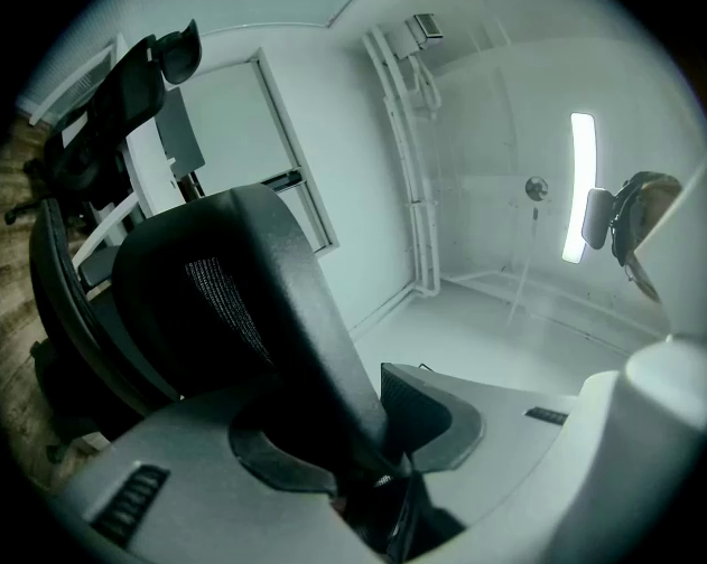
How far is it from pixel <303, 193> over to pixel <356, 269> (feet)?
3.2 feet.
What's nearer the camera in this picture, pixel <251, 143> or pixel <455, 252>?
Pixel <251, 143>.
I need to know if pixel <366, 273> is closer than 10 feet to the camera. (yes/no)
Yes.
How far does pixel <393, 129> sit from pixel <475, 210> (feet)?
4.8 feet.
